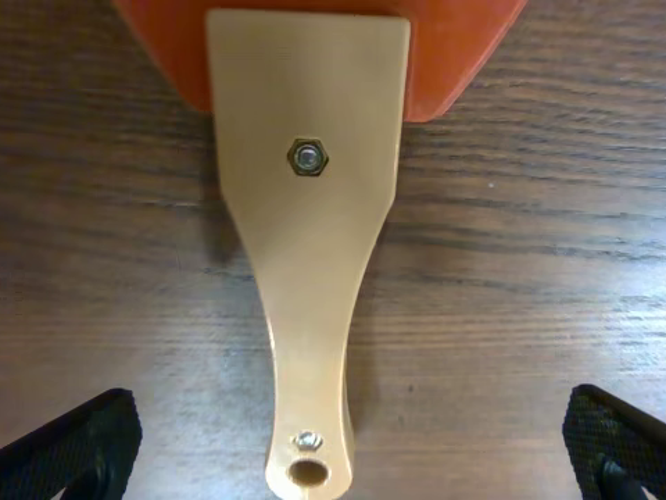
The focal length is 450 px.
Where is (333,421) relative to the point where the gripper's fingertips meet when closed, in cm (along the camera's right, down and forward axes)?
(-0.3, 1.0, 2.0)

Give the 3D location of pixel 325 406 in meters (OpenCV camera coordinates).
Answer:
(-0.002, 0.039, 0.113)

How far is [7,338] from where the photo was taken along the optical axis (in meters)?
0.133

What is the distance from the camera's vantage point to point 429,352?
123mm

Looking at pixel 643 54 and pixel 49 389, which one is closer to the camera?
pixel 643 54

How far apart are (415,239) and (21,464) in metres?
0.084

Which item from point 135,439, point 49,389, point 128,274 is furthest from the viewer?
point 49,389

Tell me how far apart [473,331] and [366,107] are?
0.228ft

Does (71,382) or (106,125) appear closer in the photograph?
(106,125)

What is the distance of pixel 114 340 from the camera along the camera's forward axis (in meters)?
0.130

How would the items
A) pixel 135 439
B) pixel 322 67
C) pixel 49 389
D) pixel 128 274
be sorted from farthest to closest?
pixel 49 389 > pixel 128 274 > pixel 135 439 > pixel 322 67

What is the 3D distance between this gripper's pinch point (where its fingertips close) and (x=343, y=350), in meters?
0.014

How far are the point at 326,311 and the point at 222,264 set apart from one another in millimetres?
33

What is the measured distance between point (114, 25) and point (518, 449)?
0.156 metres

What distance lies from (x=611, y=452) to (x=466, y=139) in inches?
2.60

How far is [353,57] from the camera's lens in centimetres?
7.6

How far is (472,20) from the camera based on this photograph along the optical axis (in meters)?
0.076

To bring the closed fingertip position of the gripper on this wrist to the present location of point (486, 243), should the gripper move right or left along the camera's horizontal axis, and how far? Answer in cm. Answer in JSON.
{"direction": "right", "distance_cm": 3.3}

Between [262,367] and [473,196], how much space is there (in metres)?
0.075

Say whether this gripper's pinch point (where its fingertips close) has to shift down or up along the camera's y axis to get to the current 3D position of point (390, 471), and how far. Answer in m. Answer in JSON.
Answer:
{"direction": "down", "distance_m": 0.039}

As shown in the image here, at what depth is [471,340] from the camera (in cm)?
12.1

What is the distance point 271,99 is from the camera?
0.260 feet

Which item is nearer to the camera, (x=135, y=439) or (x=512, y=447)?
(x=135, y=439)

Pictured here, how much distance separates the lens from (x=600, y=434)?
8.0cm

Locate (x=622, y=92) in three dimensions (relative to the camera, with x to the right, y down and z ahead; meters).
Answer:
(0.060, -0.033, 0.090)

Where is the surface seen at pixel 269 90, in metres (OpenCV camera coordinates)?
(-0.011, -0.028, 0.079)

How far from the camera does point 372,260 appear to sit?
112 millimetres
